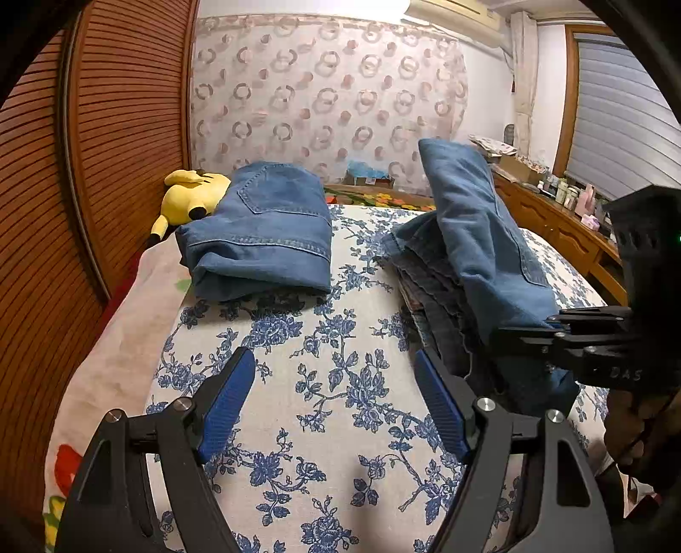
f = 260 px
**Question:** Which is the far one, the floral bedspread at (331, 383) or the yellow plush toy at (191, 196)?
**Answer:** the yellow plush toy

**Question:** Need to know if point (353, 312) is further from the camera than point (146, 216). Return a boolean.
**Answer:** false

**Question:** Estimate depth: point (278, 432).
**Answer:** 141 millimeters

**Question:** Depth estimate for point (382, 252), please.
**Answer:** 314 millimeters

